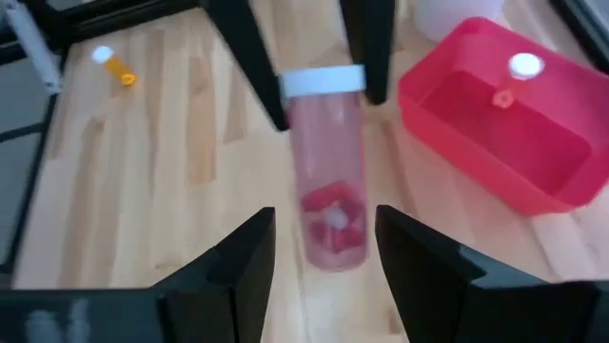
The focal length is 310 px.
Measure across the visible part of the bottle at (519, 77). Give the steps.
Physical span ≈ 6.3 cm
Opposite edges: (505, 108), (531, 54)
Span in pixels = √((531 − 505)² + (108 − 54)²) = 60 px
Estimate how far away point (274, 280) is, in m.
0.321
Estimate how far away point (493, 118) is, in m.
0.341
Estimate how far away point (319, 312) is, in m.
0.301
